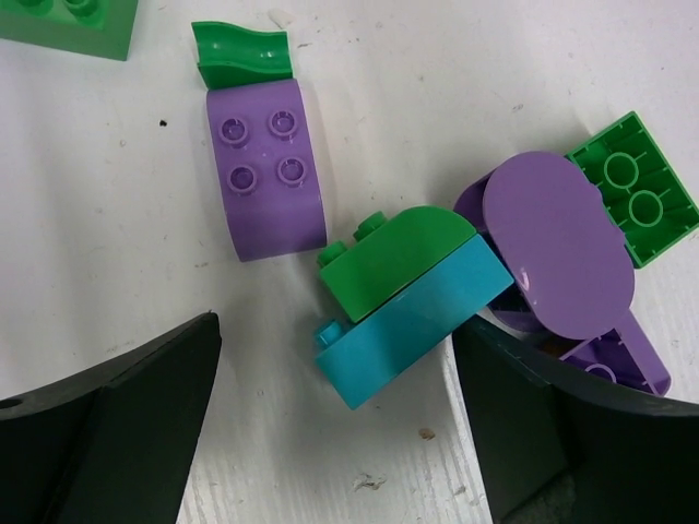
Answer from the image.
<question>Were this image turned on its side counterclockwise, would the green lego at pixel x=649, y=204 be shown above or below the green square brick at pixel x=95, y=27?</question>
<answer>Above</answer>
<question>Should a hand pushing the green lego at pixel x=649, y=204 toward the gripper rest on its left side, camera's view?</question>
<answer>No</answer>
<question>Assuming the lens faces north, is the purple lego at pixel x=268, y=179 west or east of the green square brick at pixel x=95, y=27?</question>
<answer>East</answer>
